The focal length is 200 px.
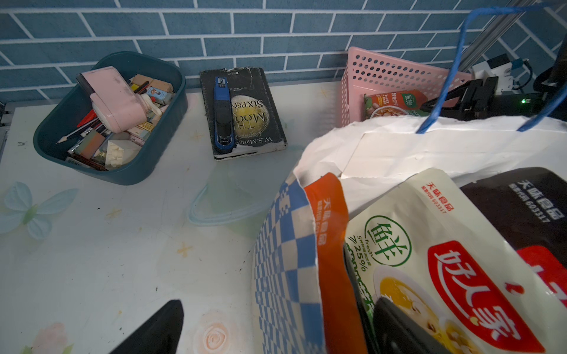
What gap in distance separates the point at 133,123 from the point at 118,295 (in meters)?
0.260

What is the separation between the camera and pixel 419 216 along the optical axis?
169 mm

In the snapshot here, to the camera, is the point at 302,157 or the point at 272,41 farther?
the point at 272,41

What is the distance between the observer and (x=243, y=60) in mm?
447

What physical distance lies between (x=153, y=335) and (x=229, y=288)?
0.258 metres

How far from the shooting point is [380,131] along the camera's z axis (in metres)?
0.117

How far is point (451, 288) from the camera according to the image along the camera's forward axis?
14.9cm

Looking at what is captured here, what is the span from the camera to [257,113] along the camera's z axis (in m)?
0.422

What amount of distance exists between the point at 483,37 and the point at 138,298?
994 millimetres

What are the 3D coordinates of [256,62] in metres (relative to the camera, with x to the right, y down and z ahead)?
(-0.050, -0.273, 0.460)

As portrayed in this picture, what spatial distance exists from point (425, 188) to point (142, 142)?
42.4 centimetres

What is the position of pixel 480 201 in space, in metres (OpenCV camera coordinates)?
(0.157, 0.009, 0.153)

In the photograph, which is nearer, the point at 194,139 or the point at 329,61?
the point at 194,139

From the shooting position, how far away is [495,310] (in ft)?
0.428

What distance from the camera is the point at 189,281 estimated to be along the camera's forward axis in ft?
1.005

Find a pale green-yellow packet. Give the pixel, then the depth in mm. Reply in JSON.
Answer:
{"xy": [399, 233], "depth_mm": 181}

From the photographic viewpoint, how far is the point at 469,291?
142 mm

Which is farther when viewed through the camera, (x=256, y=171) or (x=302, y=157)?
(x=256, y=171)
